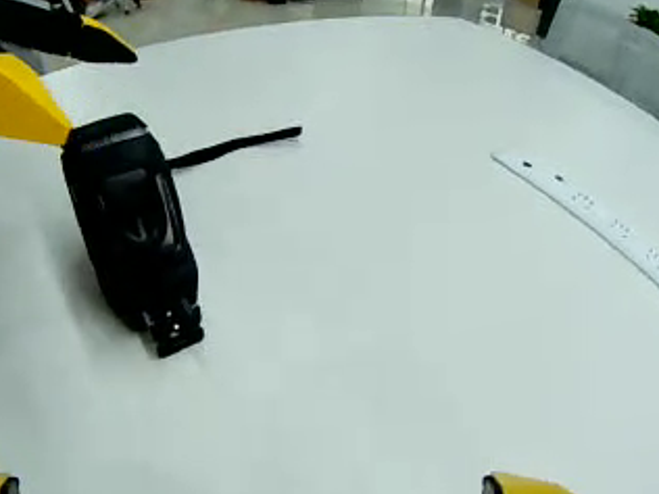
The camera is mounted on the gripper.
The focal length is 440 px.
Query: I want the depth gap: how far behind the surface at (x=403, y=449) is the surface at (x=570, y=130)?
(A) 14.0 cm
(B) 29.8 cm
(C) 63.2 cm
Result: B
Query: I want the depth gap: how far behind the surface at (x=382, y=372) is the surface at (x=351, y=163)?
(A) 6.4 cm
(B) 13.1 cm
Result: B
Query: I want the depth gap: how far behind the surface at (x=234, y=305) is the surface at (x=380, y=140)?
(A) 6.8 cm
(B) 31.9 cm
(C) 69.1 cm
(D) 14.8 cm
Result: D
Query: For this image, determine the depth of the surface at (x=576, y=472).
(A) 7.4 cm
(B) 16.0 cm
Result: B
